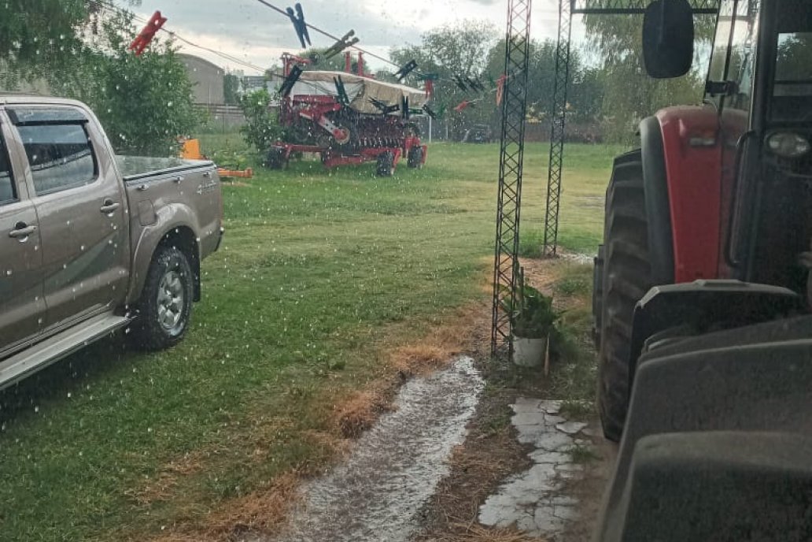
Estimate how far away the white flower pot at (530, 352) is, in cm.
586.7
